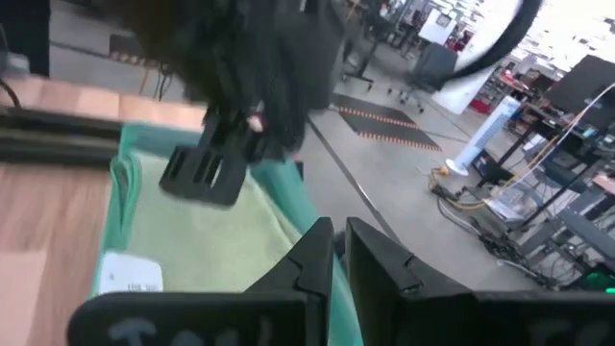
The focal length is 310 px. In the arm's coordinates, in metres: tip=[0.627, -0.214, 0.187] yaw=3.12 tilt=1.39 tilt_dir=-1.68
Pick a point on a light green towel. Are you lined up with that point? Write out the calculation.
Light green towel: pixel (216, 246)
Where the gripper would land if it went straight down: below the picture
Gap right in the picture: about -0.026 m
Gap up in the picture: about 0.145 m
Picture right, in the arm's axes = (cos(yaw), sin(yaw)) = (cos(3.12), sin(3.12)) = (-1.000, 0.022)
Picture up, in the arm's axes = (-sin(yaw), cos(yaw)) = (-0.022, -1.000)
Move = gap right * picture right + gap up * picture up = -0.026 * (-1.000, 0.022) + 0.145 * (-0.022, -1.000) = (0.023, -0.146) m
Target = tip + move = (0.627, -0.214) + (0.023, -0.146) = (0.650, -0.360) m
Length of the move = sqrt(0.023^2 + (-0.146)^2) = 0.148 m
Lined up (within 0.02 m)? 0.148 >= 0.02, so no
